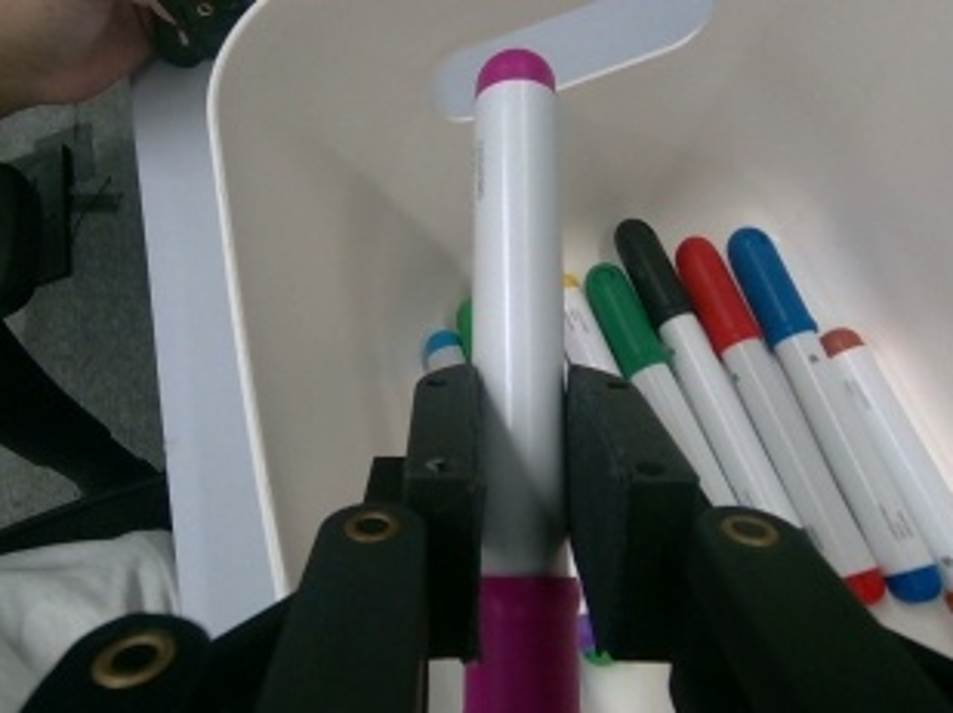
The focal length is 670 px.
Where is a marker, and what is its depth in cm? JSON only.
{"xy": [902, 550], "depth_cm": 20.4}
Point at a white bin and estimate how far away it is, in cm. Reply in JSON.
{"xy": [883, 131], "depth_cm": 20.1}
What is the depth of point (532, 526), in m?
0.096
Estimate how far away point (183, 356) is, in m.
0.291
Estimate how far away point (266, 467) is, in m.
0.107
